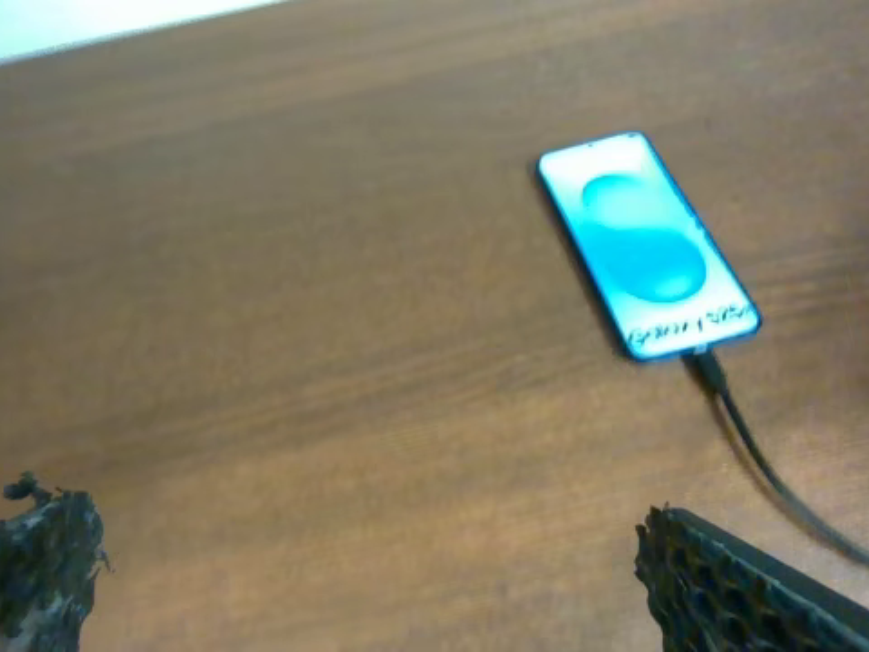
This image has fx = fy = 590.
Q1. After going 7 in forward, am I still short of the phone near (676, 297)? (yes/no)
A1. yes

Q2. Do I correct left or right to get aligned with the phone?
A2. right

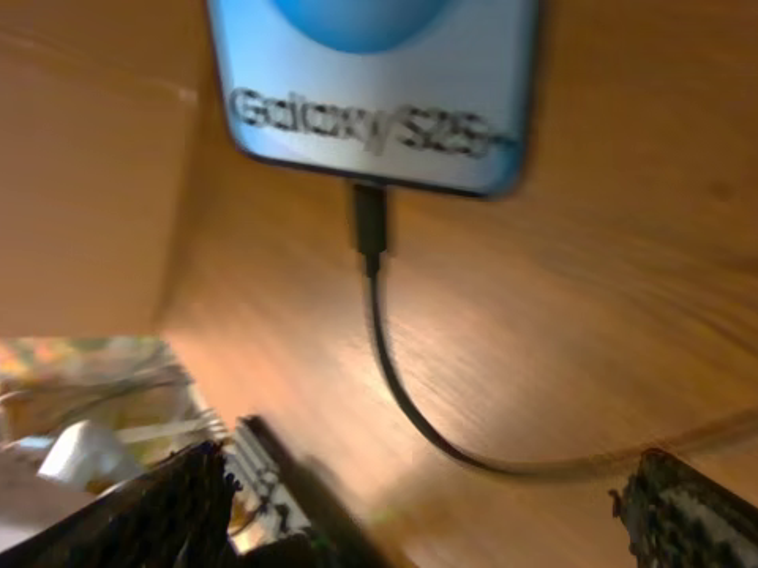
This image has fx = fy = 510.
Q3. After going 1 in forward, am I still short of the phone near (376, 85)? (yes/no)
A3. yes

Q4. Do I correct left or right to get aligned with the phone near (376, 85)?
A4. left

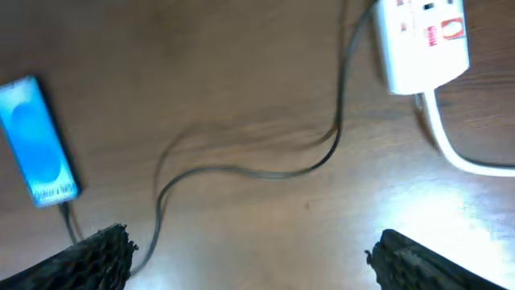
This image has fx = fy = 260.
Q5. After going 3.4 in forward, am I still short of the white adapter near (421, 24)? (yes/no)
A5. yes

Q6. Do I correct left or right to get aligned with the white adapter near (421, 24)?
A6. right

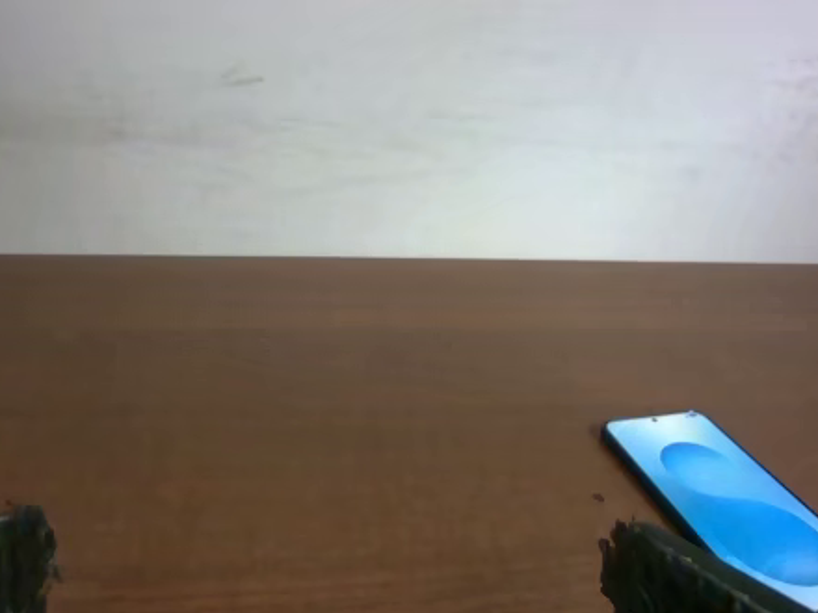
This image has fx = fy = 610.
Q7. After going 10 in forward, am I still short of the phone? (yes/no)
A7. no

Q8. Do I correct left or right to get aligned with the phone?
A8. right

